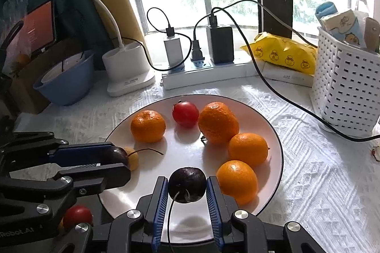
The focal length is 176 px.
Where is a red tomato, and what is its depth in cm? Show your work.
Location: (185, 114)
Opposite edges: (182, 128), (188, 101)
Size in the image = √((188 - 182)² + (128 - 101)²) = 28 px
Physical size ≈ 3.2 cm
Depth = focal length · physical size / size in the image = 176 · 3.2 / 28 = 20.1 cm
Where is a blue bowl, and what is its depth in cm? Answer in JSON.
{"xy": [66, 83], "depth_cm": 27.9}
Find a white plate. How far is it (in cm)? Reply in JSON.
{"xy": [274, 142], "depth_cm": 14.6}
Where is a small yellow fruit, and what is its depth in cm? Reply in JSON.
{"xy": [133, 159], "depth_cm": 16.7}
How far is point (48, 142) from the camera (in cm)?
11.7
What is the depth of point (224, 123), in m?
0.16
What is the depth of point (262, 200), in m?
0.11
